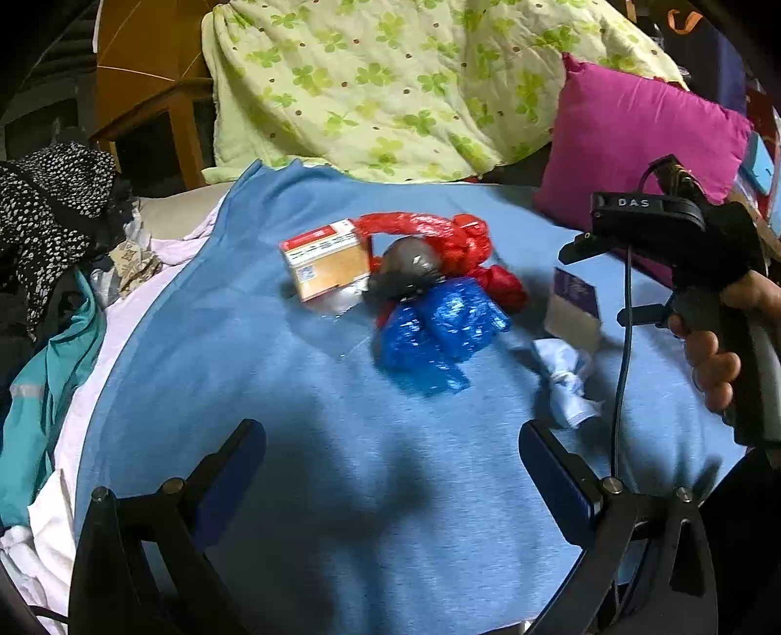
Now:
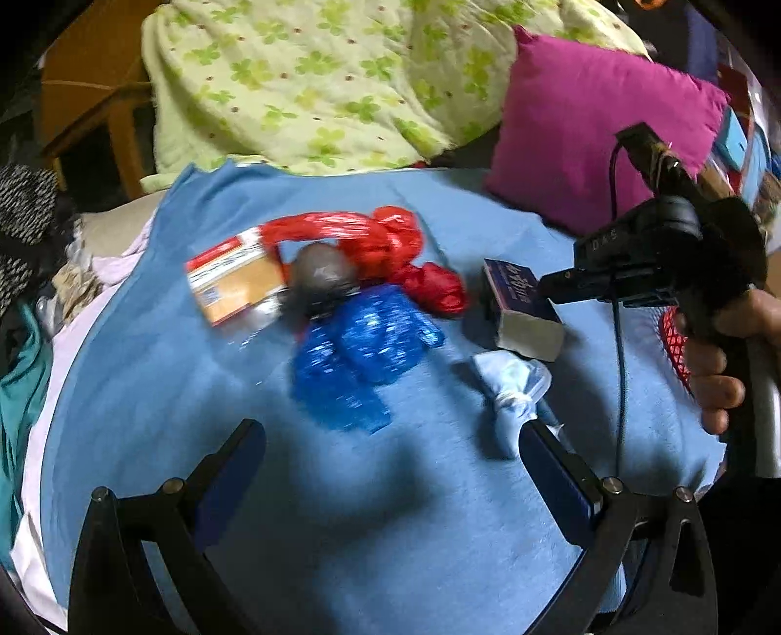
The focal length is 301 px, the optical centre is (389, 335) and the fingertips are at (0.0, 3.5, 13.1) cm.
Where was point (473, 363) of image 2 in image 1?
[533, 347]
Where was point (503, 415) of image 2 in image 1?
[557, 389]
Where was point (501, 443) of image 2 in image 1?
[555, 414]
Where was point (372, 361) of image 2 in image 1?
[456, 336]
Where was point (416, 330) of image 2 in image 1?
[490, 315]
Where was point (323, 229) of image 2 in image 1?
[416, 226]
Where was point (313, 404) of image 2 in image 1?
[398, 373]
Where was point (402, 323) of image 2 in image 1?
[481, 307]
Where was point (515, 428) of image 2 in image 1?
[568, 398]
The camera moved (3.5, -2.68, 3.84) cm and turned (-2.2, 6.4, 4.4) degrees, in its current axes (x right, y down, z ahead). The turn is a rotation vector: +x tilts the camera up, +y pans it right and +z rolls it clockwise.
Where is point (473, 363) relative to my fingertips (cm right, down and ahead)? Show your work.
Match in image 1: (533, 347)
Lens distortion: small
Without the rotation = (533, 347) rotated by (2.2, -6.4, -4.4) degrees = (494, 326)
Parallax in y = 326 - 363 = -37 px
Pixels from centre = 326 - 335 = -9 px
Depth = (focal length * move down - pixels from centre * move ahead) / parallax = (301 * (-2.68) - (-9) * 3.84) / (-37) = (-806.68 - (-34.56)) / (-37) = -772.12 / (-37) = 20.9 cm
Right of the camera: about 6.0 cm
Down from the camera: about 2.0 cm
Offset = (right, down, depth) - fingertips = (6.0, 2.0, 20.9) - (0.0, 3.5, 13.1) = (6.0, -1.5, 7.8) cm
Between the fingers? no
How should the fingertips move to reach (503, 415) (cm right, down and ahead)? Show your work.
Match in image 1: (557, 389)
Lens distortion: noticeable, but triangulation still works here
Without the rotation = (557, 389) rotated by (2.2, -6.4, -4.4) degrees = (518, 364)
Parallax in y = 364 - 415 = -51 px
Pixels from centre = 364 - 335 = 29 px
Depth = (focal length * move down - pixels from centre * move ahead) / parallax = (301 * (-2.68) - 29 * 3.84) / (-51) = (-806.68 - 111.36) / (-51) = -918.04 / (-51) = 18.0 cm
Right of the camera: about 7.4 cm
Down from the camera: about 5.1 cm
Offset = (right, down, depth) - fingertips = (7.4, 5.1, 18.0) - (0.0, 3.5, 13.1) = (7.4, 1.6, 4.9) cm
Between the fingers? no
